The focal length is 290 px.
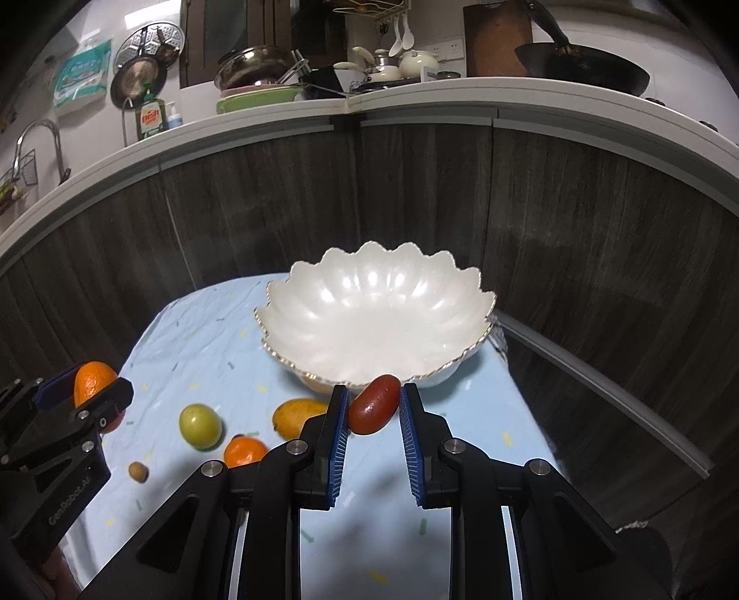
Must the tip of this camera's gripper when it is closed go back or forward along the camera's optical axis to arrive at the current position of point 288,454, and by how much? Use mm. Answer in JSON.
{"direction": "back", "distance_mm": 61}

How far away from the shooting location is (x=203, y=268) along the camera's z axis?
54.0 centimetres

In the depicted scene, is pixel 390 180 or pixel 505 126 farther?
pixel 390 180

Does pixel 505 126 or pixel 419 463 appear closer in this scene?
pixel 419 463

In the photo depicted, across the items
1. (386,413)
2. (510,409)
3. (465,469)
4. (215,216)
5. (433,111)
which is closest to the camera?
(465,469)

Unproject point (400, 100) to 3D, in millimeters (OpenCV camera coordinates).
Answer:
(48, -393, 404)

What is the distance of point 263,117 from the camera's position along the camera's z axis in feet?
1.435

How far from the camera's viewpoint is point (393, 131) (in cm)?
48.5

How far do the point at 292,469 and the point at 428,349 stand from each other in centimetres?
28.8

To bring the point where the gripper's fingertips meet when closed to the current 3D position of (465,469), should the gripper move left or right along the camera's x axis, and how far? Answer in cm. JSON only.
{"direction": "right", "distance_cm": 2.2}

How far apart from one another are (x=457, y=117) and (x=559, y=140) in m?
0.174

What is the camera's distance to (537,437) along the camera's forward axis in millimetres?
226

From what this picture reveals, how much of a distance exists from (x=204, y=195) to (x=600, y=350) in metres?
0.757

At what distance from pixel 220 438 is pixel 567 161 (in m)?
0.528

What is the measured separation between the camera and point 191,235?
0.489m

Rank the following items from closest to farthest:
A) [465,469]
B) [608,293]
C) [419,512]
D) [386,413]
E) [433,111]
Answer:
[465,469] → [386,413] → [419,512] → [608,293] → [433,111]

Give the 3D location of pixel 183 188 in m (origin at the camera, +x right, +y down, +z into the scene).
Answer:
(-0.379, -0.257, 0.430)

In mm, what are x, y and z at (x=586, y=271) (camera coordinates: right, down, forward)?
(289, -63, 306)

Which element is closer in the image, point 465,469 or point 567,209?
point 465,469

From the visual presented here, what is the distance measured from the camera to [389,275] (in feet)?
1.450

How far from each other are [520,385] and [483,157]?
0.413 m

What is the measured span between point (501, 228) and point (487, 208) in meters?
0.039

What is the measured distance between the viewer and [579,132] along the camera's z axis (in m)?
0.225

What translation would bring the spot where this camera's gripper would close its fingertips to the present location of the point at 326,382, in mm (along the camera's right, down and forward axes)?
(-41, 18, 105)

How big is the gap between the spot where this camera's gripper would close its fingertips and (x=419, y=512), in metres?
0.142

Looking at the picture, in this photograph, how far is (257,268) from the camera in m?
0.622

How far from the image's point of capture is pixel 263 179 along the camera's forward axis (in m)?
0.529
